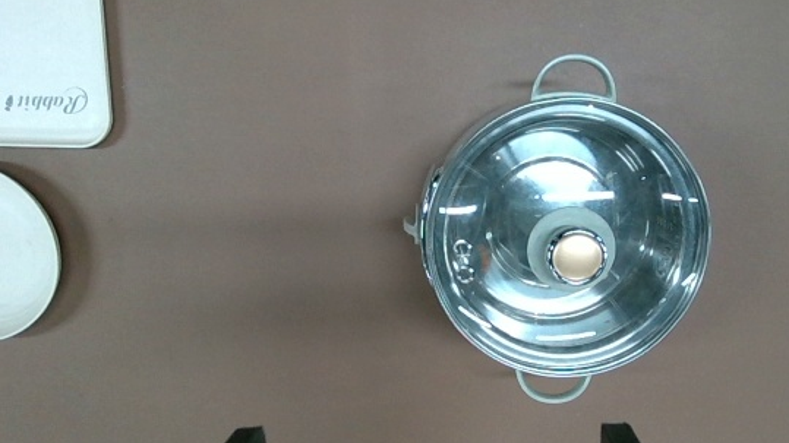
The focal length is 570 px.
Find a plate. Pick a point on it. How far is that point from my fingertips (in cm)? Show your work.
Where the fingertips would meet: at (434, 435), depth: about 16.4 cm
Plate: at (31, 262), depth: about 61.1 cm
Forward = object depth - fingertip depth = 61.1 - 16.4 = 44.7 cm
Right of the fingertips: about -46.9 cm
Down from the fingertips: about -2.3 cm
Straight-line distance = sqrt(forward^2 + right^2 + down^2) = sqrt(44.7^2 + (-46.9)^2 + (-2.3)^2) = 64.8 cm
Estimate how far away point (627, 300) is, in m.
0.546
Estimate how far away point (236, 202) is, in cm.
61.1
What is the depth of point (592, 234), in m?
0.438
